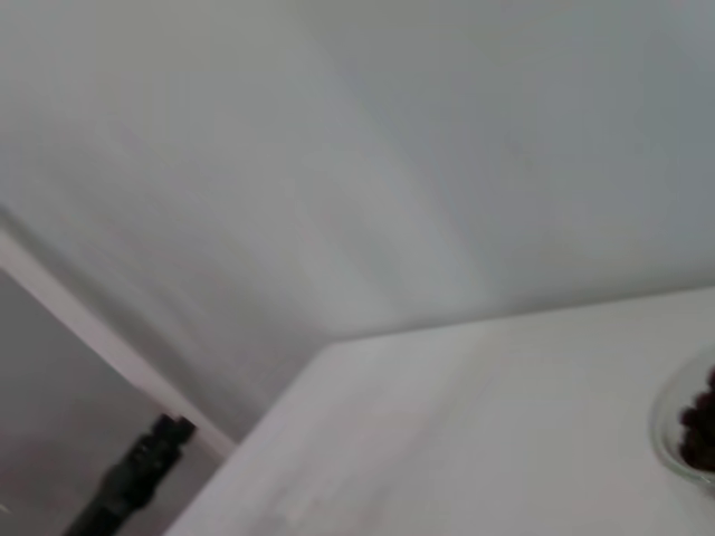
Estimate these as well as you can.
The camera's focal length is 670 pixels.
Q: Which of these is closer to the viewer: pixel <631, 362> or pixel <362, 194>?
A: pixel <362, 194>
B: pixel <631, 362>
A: B
